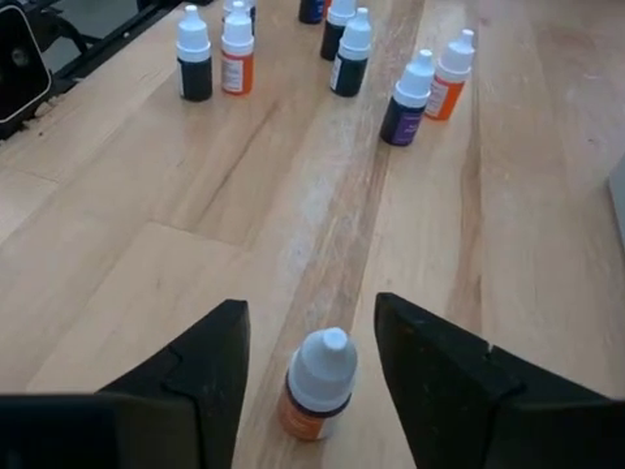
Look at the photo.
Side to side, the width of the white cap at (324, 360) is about 1.8 cm.
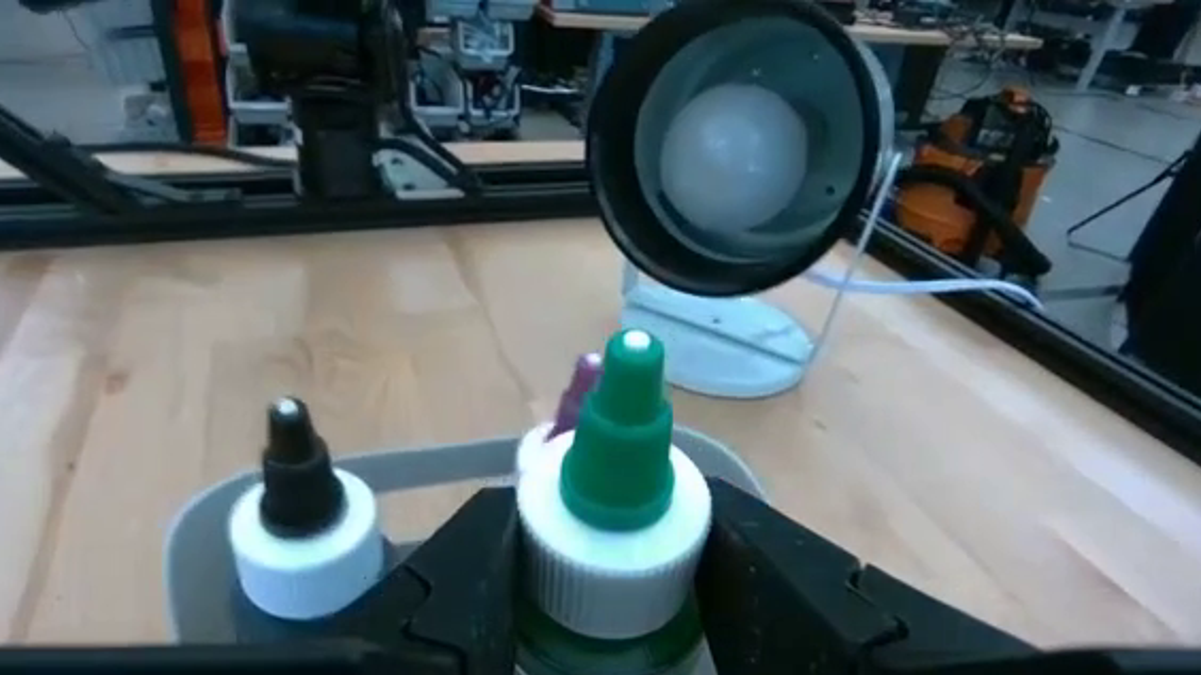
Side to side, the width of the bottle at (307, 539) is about 2.6 cm.
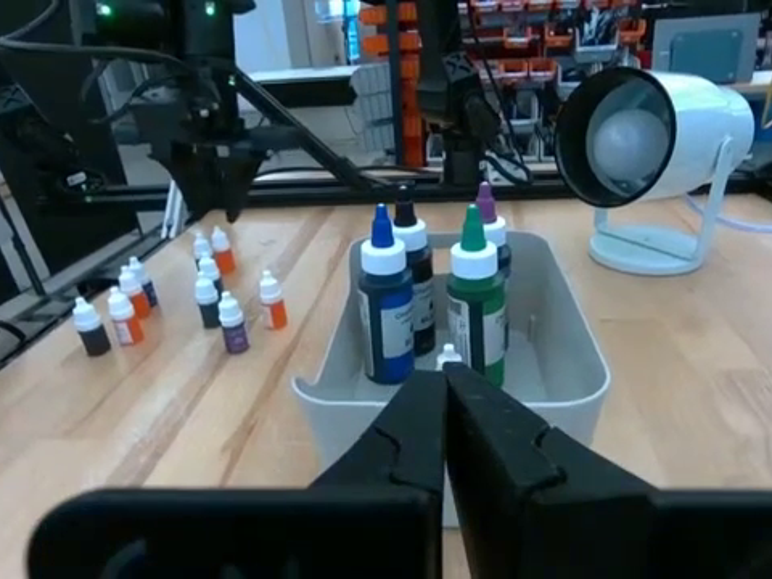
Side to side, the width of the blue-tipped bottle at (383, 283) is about 3.3 cm.
